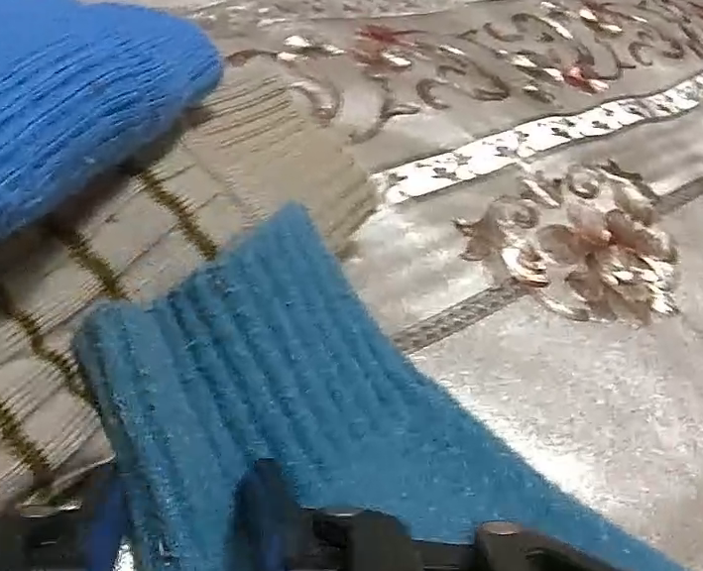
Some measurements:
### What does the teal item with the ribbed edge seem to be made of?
It seems to be made of soft knitted fabric.

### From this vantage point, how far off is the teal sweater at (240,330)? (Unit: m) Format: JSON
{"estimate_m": 0.148}

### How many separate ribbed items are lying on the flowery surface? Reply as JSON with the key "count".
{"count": 3}

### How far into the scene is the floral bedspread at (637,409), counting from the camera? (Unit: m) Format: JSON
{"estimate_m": 0.214}

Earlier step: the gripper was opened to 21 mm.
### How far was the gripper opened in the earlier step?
It was opened to 21 mm.

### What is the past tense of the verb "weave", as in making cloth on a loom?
The past tense of "weave" is "wove".

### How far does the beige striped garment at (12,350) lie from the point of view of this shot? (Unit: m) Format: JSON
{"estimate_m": 0.139}

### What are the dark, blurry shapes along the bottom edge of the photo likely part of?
The gripper

